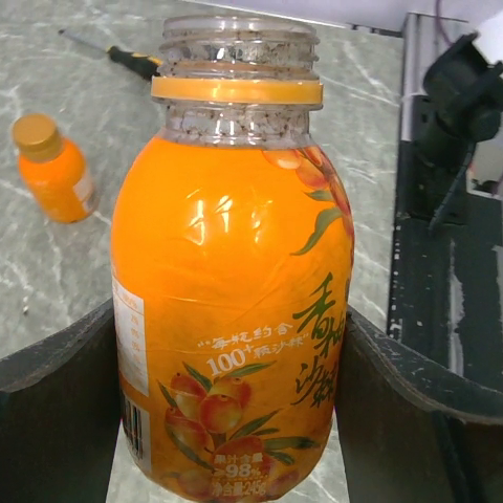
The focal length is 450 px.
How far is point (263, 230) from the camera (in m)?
0.092
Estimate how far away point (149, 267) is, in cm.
9.7
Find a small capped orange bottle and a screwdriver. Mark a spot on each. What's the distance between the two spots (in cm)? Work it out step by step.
Small capped orange bottle: at (52, 169), depth ≈ 43.2 cm
Screwdriver: at (125, 58), depth ≈ 60.9 cm
Difference in the image plane ≈ 18.5 cm
Depth difference = 60.9 − 43.2 = 17.7 cm
Straight-line distance = √(difference in the image plane² + depth difference²) = √(18.5² + 17.7²) = 25.6 cm
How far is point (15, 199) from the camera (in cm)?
51.5
